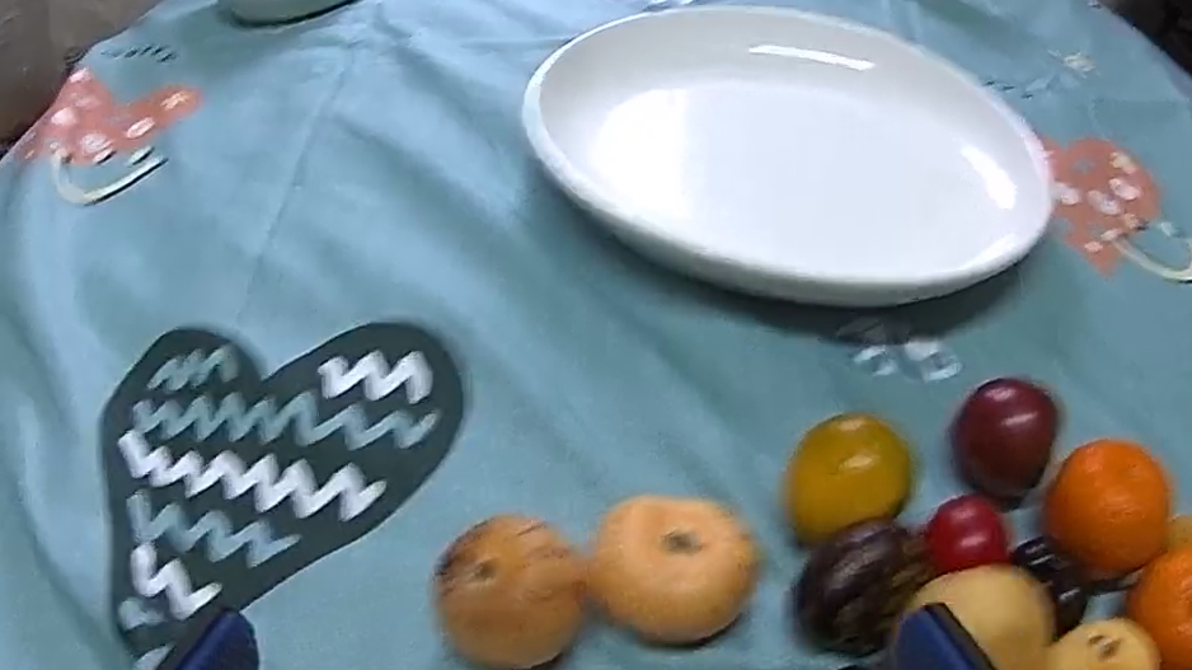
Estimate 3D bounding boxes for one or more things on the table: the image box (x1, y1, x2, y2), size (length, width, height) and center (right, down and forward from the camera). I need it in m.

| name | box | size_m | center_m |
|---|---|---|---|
| yellow fruit | [591, 496, 759, 645] | [0.042, 0.035, 0.026] | [0.020, 0.066, 0.203] |

